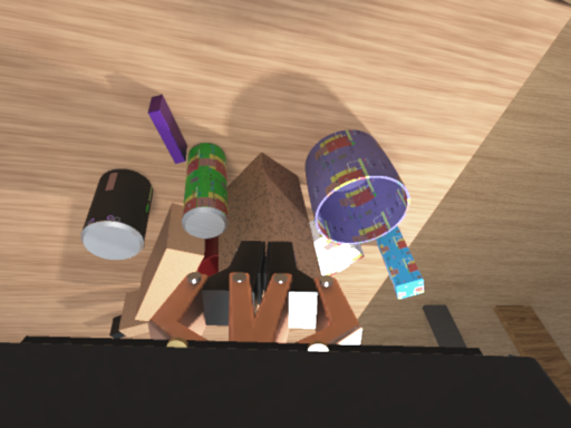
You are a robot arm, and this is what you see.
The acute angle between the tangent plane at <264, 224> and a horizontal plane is 90°.
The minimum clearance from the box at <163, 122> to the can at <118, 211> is 3 inches.
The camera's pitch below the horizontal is 44°.
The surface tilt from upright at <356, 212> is 2°.
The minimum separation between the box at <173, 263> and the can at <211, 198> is 3 inches.
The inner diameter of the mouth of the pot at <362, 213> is 5 inches.
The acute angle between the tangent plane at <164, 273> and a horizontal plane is 0°.
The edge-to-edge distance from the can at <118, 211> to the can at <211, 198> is 3 inches.
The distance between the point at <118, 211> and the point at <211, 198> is 5 inches.
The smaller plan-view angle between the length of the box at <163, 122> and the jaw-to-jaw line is 78°.
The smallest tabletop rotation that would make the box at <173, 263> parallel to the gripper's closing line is 62°.
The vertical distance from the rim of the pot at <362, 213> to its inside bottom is 4 inches.
